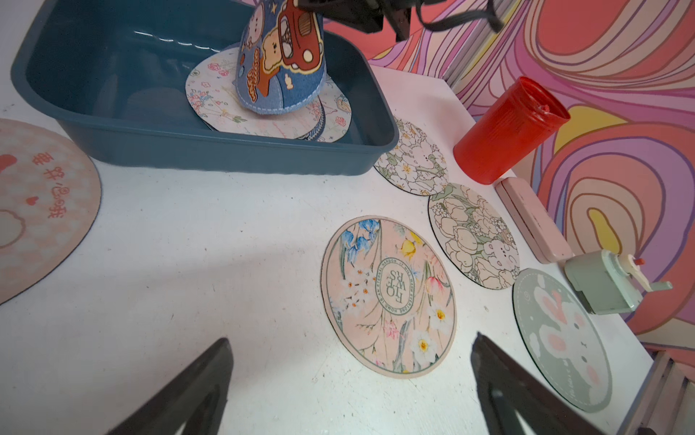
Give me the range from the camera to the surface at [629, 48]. 439 mm.
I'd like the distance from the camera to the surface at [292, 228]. 278 mm.
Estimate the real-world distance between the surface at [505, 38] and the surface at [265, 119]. 653 mm.
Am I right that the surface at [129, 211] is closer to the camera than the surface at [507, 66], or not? Yes.
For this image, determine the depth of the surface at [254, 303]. 225 mm.
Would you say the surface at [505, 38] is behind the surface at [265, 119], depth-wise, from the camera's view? Yes.
